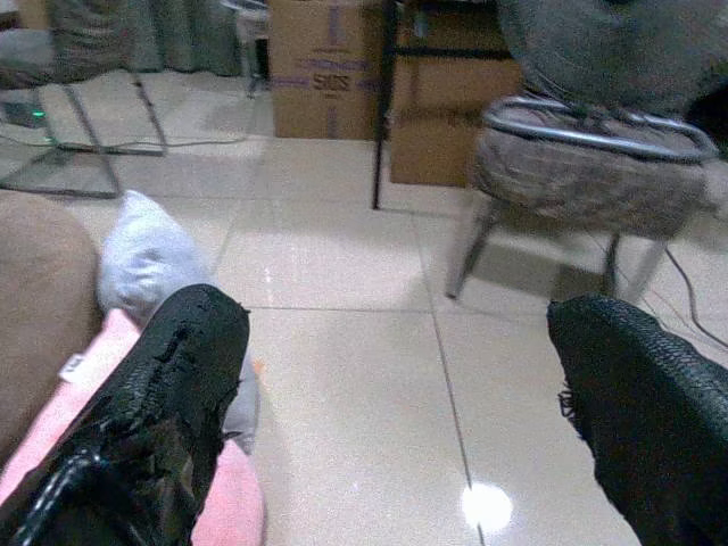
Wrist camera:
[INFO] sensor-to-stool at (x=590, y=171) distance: 82.2 cm
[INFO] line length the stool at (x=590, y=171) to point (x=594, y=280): 47.9 cm
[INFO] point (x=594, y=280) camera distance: 120.7 cm
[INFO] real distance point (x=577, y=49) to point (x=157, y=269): 80.5 cm
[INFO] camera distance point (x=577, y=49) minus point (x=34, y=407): 37.7 cm
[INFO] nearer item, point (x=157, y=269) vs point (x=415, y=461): point (x=157, y=269)
